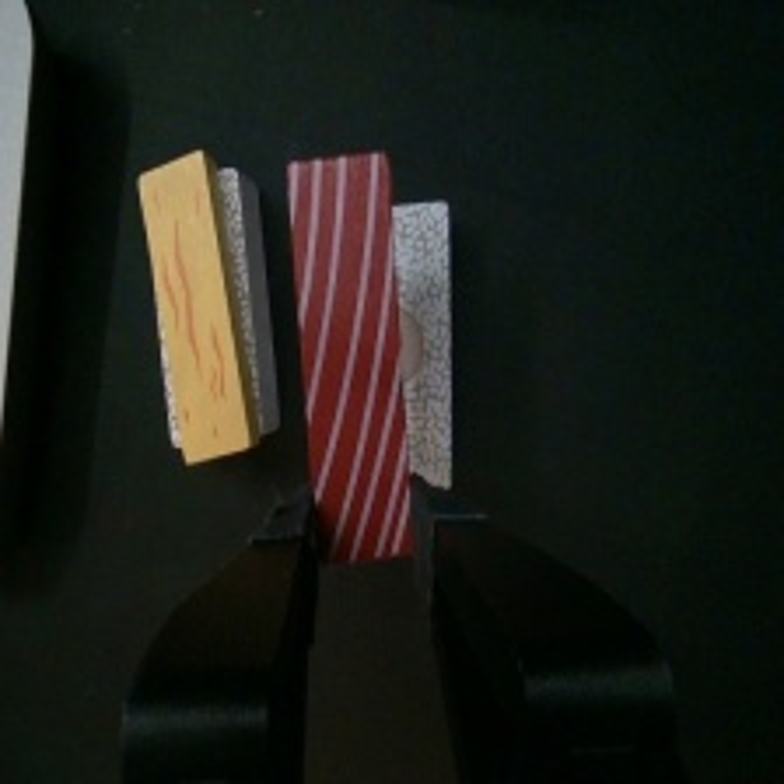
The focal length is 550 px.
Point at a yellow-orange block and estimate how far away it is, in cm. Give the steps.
Position in the image: (197, 302)
Opposite edges: (161, 313), (234, 301)
Span in pixels = √((234 - 161)² + (313 - 301)²) = 74 px
Actual span ≈ 2.6 cm
Distance from the camera = focal length × actual span / span in pixels = 550 × 2.6 / 74 = 19.3 cm
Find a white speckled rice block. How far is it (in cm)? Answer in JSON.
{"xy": [421, 337], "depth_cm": 17.7}
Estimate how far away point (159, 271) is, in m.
0.186
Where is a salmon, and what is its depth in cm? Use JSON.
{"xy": [348, 246], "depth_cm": 12.9}
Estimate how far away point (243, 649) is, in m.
0.080
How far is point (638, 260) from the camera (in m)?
0.175
